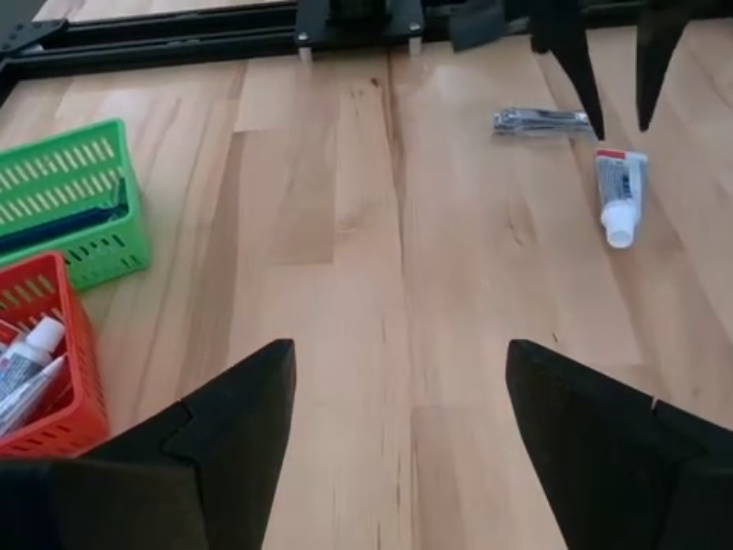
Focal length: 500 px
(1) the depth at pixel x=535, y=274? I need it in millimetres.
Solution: 321
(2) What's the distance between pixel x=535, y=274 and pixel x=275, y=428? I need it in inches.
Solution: 10.4
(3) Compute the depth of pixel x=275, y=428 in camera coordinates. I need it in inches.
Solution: 3.5
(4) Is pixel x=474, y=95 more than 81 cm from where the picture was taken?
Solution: No
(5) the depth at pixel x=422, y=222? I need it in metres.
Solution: 0.354
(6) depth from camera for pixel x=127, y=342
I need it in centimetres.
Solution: 31.3
